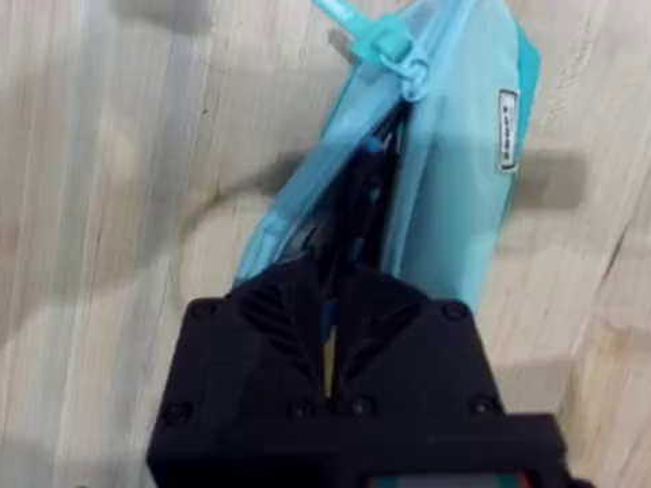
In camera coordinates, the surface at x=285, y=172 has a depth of 27 cm.
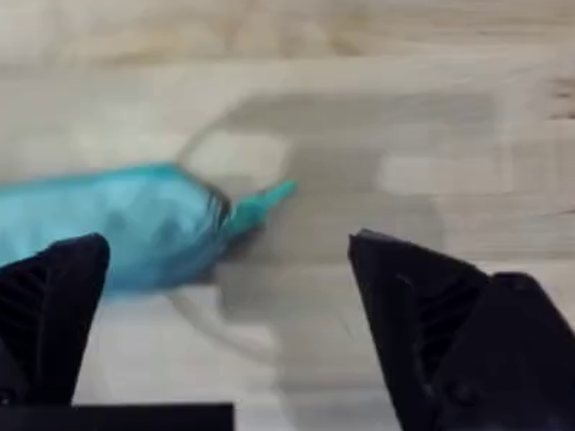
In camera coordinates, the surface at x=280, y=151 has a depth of 35 cm.
